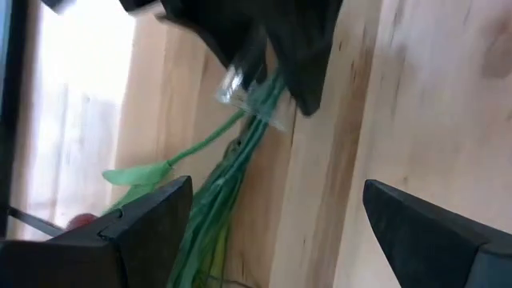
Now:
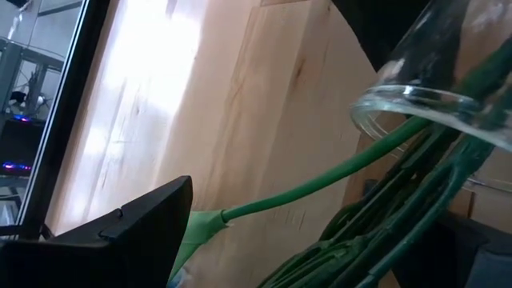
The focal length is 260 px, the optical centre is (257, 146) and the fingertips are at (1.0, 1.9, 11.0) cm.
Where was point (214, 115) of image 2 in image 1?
[154, 98]
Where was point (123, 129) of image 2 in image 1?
[77, 115]
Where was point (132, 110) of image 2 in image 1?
[82, 99]
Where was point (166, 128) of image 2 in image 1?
[117, 110]
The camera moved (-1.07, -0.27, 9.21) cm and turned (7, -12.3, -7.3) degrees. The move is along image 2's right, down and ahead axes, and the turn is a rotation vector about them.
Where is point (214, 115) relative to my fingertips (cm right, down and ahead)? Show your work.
Same point in image 1: (154, 98)
Lens distortion: small
With the camera's turn undone = (154, 98) rotated by (-7, 12.3, 7.3) degrees = (220, 124)
Shift in y = 124 - 115 = 9 px, too small to triangulate
Depth ≈ 16.8 cm
Right of the camera = (x - centre x) * depth / focal length = (214 - 257) * 16.8 / 260 = -2.8 cm
Down from the camera = (y - centre y) * depth / focal length = (115 - 146) * 16.8 / 260 = -2.0 cm
From the fingertips = (right, down, depth) - fingertips = (-2.8, -2.0, 16.8) - (1.0, 1.9, 11.0) = (-3.8, -3.9, 5.8) cm
Between the fingers? no
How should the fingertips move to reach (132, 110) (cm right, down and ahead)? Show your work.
Same point in image 1: (82, 99)
Lens distortion: small
With the camera's turn undone = (82, 99) rotated by (-7, 12.3, 7.3) degrees = (160, 119)
Shift in x = 160 - 132 = 28 px
Pixels from centre = 160 - 257 = -97 px
Depth = (focal length * move right - pixels from centre * move ahead) / shift = (260 * (-1.07) - (-97) * 9.21) / 28 = (-278.2 - (-893.37)) / 28 = 615.17 / 28 = 22.0 cm
Right of the camera = (x - centre x) * depth / focal length = (132 - 257) * 22.0 / 260 = -10.6 cm
Down from the camera = (y - centre y) * depth / focal length = (110 - 146) * 22.0 / 260 = -3.0 cm
From the fingertips = (right, down, depth) - fingertips = (-10.6, -3.0, 22.0) - (1.0, 1.9, 11.0) = (-11.6, -4.9, 11.0) cm
Between the fingers? no
